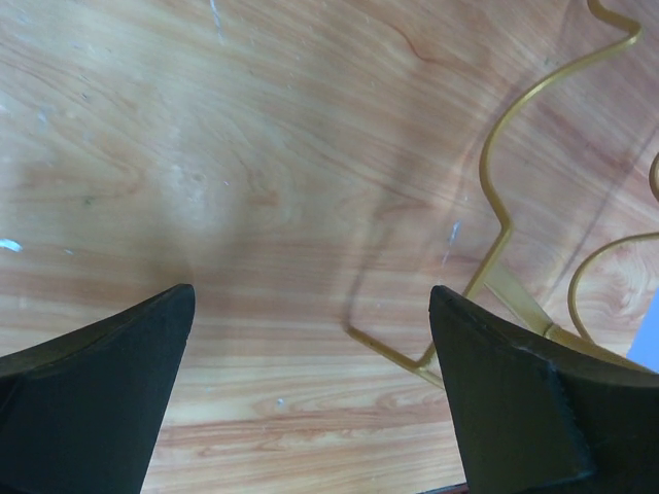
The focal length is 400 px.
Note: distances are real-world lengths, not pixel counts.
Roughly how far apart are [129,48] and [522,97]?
0.619 feet

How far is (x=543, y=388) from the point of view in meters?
0.07

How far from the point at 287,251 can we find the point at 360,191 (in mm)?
42

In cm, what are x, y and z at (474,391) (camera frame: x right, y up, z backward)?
(4.0, -4.0, -10.7)

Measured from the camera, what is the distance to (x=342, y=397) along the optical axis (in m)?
0.21

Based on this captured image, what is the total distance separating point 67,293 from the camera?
0.13 meters

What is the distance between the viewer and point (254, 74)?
0.466 feet

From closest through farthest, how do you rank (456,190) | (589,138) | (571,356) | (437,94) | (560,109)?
1. (571,356)
2. (437,94)
3. (456,190)
4. (560,109)
5. (589,138)

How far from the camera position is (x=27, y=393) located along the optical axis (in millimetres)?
68

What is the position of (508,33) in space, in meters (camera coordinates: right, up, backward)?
(0.089, 0.103, -0.194)

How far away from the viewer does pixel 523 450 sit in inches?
3.16

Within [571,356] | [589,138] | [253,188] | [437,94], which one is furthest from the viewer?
[589,138]

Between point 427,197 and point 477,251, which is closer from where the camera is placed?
point 427,197

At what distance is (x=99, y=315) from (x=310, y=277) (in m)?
0.08

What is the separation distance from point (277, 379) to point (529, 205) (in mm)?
178

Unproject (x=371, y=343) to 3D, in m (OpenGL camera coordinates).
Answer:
(0.023, -0.051, -0.208)

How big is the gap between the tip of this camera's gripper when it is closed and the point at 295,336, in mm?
42

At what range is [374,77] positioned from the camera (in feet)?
0.54

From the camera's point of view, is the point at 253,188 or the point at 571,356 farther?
the point at 253,188

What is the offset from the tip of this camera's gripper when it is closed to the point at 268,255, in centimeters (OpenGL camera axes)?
(-1.8, 1.5, -1.6)

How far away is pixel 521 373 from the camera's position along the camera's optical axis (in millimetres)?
81

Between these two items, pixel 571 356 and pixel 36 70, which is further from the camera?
pixel 36 70

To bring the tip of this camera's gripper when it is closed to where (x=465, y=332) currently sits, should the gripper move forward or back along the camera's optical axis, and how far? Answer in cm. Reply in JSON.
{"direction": "back", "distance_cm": 3.6}

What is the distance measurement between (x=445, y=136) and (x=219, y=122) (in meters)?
0.11

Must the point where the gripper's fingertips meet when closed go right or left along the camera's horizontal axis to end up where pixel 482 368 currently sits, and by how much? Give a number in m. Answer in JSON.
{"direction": "right", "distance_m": 0.046}

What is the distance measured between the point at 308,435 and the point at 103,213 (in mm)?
147

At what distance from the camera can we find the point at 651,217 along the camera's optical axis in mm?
325
